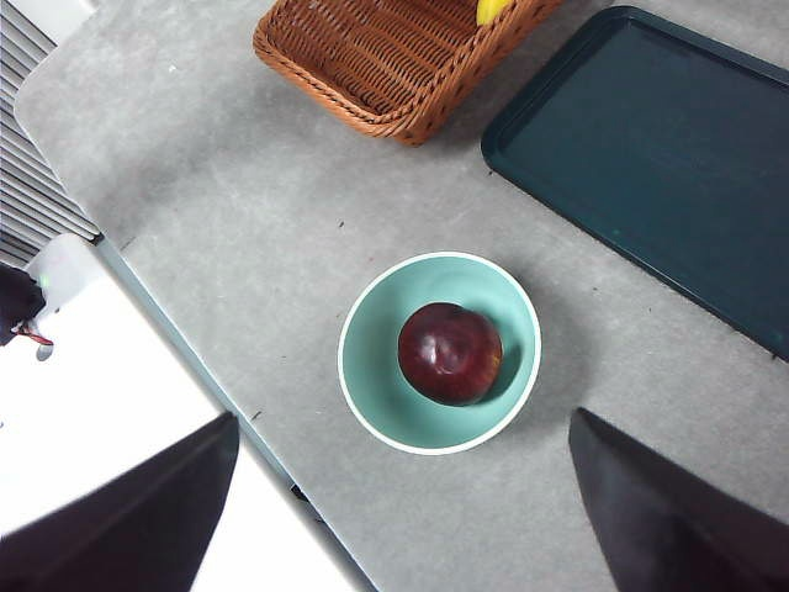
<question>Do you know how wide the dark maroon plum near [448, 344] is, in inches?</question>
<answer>Approximately 2.4 inches.</answer>
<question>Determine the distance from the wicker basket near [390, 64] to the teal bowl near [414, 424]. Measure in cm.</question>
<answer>I get 30.8 centimetres.</answer>
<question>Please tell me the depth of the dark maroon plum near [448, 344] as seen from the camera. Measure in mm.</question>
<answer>The depth is 313 millimetres.</answer>
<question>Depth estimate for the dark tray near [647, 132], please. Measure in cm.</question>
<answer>It's roughly 38.2 centimetres from the lens.</answer>
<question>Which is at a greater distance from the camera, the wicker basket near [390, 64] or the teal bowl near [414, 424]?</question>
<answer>the wicker basket</answer>
